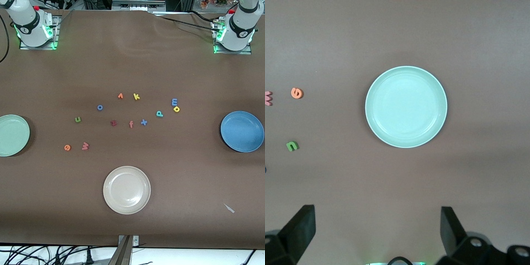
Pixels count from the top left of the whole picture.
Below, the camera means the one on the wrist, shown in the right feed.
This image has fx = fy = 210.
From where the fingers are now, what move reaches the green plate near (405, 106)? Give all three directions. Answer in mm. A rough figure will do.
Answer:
45 to the right, then 82 up, then 384 forward
